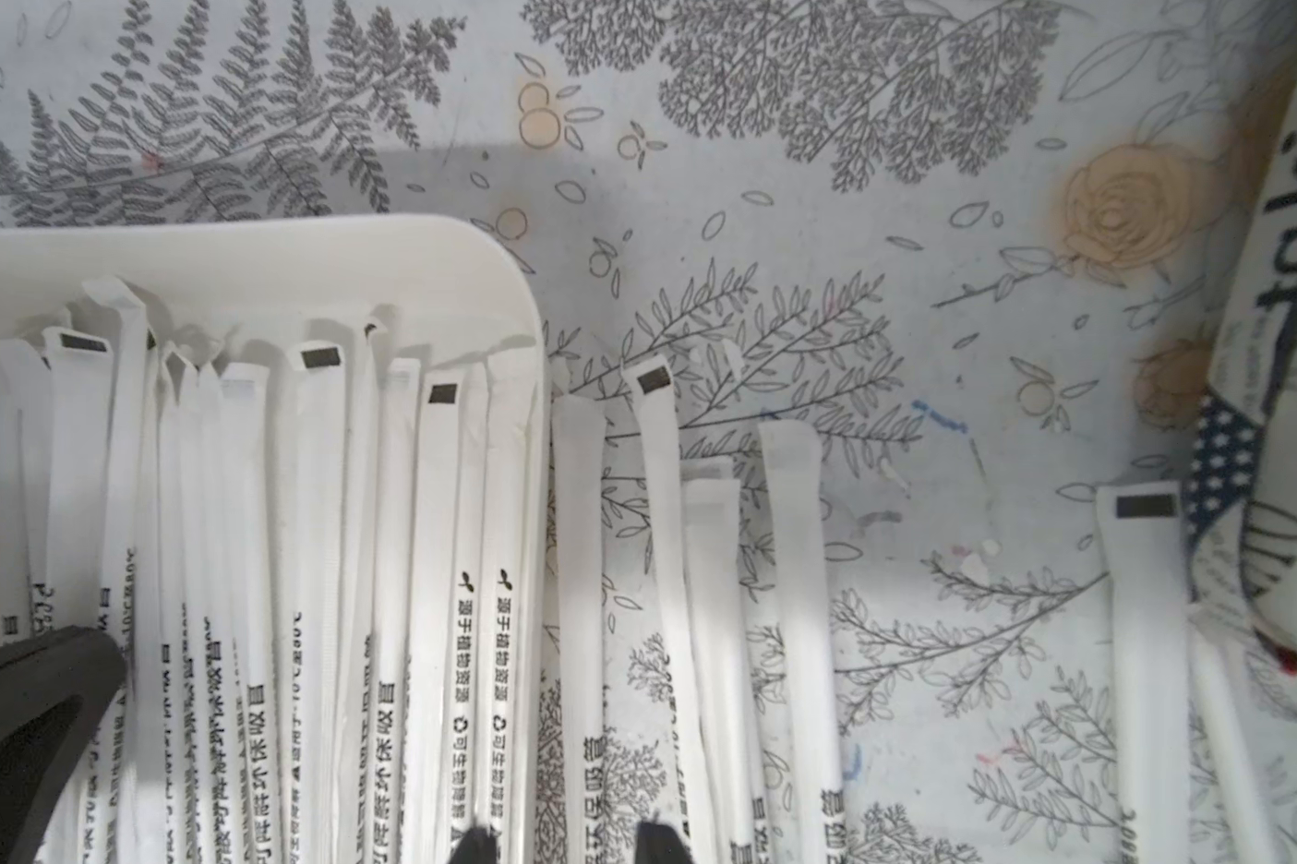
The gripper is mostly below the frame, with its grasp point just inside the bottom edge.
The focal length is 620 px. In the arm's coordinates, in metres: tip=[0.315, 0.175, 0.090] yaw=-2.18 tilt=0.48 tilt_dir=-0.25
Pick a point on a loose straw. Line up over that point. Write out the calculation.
Loose straw: at (582, 622)
Where the gripper would land: (619, 702)
Error right in the image ≈ -0.009 m
Error up in the image ≈ 0.020 m
Image right, in the arm's axes = (cos(yaw), sin(yaw)) = (cos(-2.18), sin(-2.18)) = (-0.572, -0.820)
Image up, in the arm's axes = (-sin(yaw), cos(yaw)) = (0.820, -0.572)
Move = error right · image right + error up · image up = -0.009 · (-0.572, -0.820) + 0.020 · (0.820, -0.572) = (0.022, -0.004) m
Goal = tip + move = (0.315, 0.175) + (0.022, -0.004) = (0.337, 0.171) m
Distance to move = √(0.022² + (-0.004)²) = 0.022 m
Lined up before moving (within 0.02 m)? 0.022 ≥ 0.02, so no
